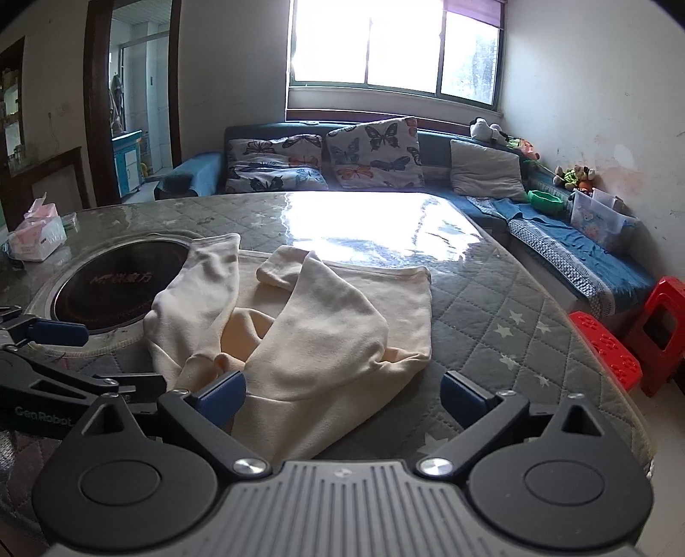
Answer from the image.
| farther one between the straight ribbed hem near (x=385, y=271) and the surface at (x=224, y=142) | the surface at (x=224, y=142) |
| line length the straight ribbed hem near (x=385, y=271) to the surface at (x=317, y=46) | 2.8 m |
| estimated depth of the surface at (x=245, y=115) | 1.8 m |
